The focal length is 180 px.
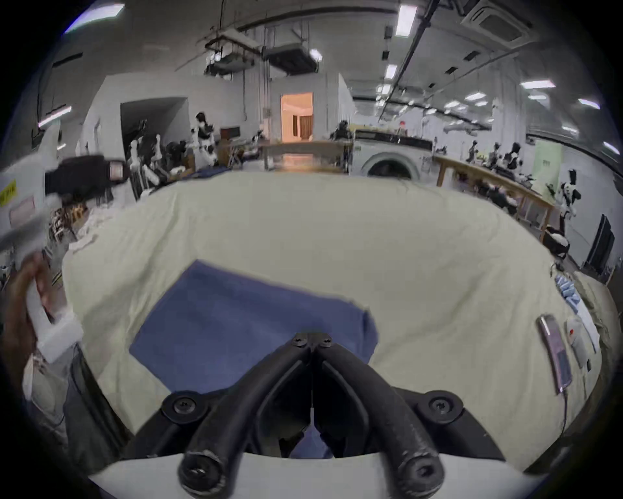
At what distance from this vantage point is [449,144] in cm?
458.5

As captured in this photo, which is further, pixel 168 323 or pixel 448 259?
pixel 448 259

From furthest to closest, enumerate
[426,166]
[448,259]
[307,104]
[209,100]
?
[307,104]
[209,100]
[426,166]
[448,259]

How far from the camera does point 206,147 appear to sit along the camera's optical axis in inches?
117.49

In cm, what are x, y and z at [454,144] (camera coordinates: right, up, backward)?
(509.0, 373.3, -453.2)

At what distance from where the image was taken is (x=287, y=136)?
588.8cm

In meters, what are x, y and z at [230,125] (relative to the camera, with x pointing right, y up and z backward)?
(-2.529, 3.846, -4.551)

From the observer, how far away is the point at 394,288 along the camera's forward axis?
0.803ft

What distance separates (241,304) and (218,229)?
9.53 inches

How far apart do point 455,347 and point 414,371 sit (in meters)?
0.068

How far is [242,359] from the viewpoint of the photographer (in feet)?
0.506

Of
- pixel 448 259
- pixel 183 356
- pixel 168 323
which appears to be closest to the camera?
pixel 183 356

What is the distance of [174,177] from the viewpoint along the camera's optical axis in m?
2.338

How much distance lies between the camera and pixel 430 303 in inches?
8.51

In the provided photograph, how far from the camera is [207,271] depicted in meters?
0.265

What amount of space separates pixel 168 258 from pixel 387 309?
0.396m

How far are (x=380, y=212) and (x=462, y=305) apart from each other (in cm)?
31.8

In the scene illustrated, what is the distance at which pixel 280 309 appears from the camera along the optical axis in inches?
8.27

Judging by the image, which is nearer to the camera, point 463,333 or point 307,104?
point 463,333

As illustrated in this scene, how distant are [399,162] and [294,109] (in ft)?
20.215

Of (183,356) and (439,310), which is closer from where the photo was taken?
(183,356)

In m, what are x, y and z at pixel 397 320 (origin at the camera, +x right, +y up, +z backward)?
(0.106, -0.087, -0.201)

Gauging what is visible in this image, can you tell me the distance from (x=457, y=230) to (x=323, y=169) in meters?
1.604
